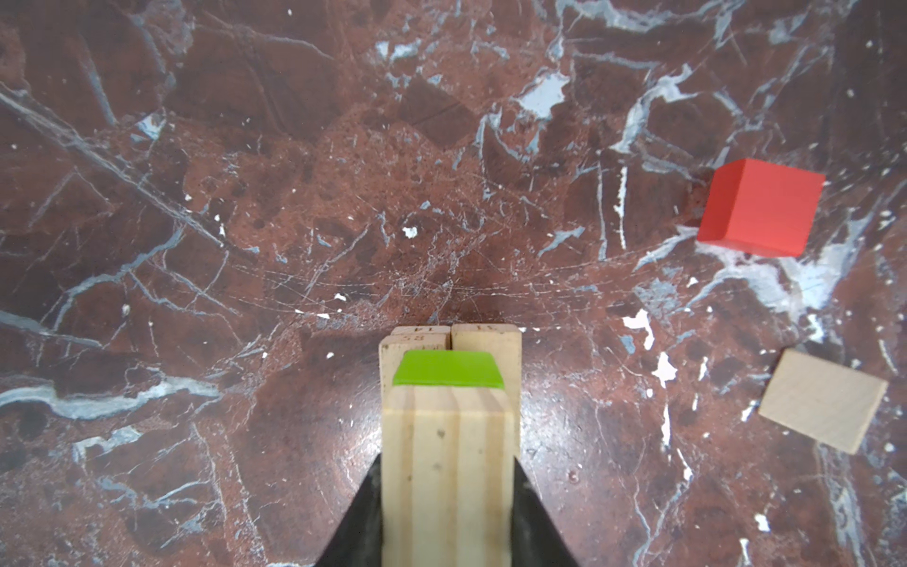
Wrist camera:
the red cube at (763, 197) or the lime-green bar at (461, 369) closer to end-of-arm tool: the lime-green bar
viewer distance to the pale block at (449, 440): 69 millimeters
sideways and up-down end effector shift to the pale block at (449, 440): 2 millimeters right, 28 millimeters up
